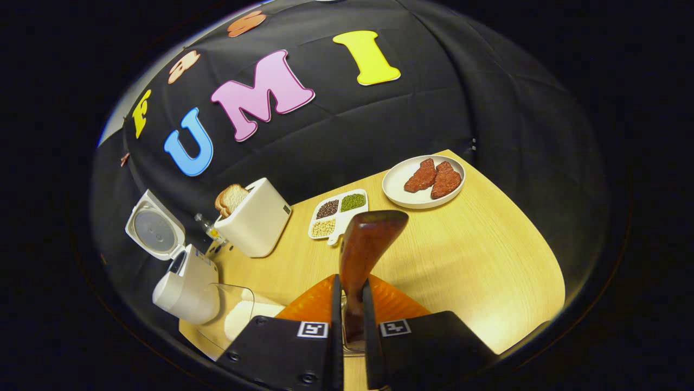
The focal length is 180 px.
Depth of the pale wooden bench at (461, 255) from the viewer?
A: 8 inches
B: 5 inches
A

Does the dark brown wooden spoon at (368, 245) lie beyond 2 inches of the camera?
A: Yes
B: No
A

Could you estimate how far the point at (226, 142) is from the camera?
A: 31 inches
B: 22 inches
B

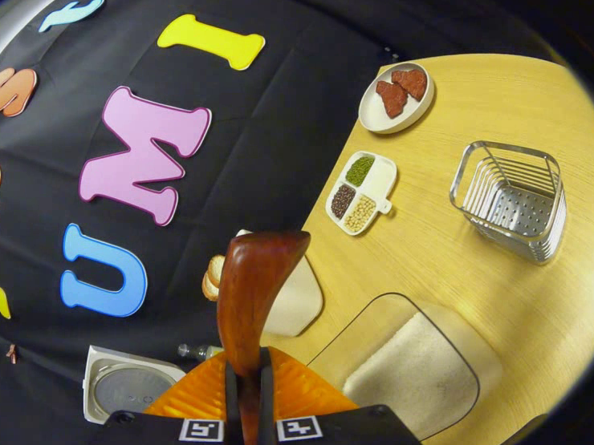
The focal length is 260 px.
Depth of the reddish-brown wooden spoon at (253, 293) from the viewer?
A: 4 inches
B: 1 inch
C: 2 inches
A

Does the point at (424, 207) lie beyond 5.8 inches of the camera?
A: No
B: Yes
B

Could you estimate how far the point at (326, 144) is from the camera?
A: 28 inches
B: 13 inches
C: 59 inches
A

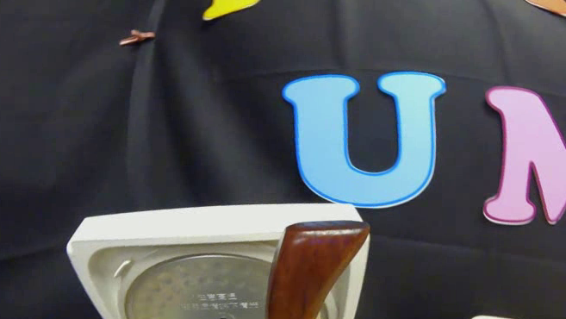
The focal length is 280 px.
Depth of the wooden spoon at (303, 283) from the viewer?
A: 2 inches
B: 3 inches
B

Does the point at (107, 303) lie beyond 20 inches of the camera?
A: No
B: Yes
A

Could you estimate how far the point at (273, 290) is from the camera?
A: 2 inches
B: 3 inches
B

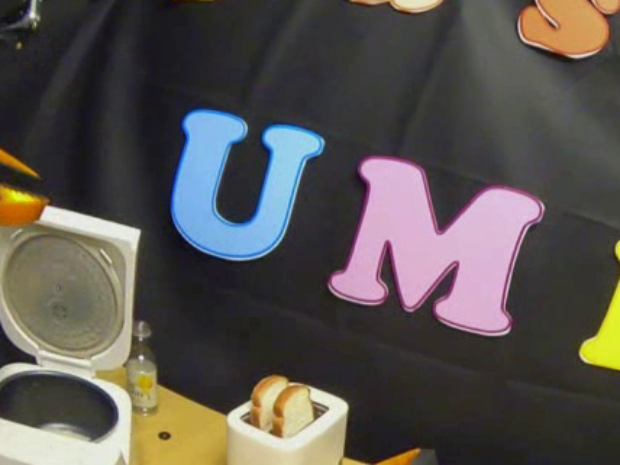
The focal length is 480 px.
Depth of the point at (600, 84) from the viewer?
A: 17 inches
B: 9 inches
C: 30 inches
C

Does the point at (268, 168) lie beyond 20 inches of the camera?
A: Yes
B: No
A

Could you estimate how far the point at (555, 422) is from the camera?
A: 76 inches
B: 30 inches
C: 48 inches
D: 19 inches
B

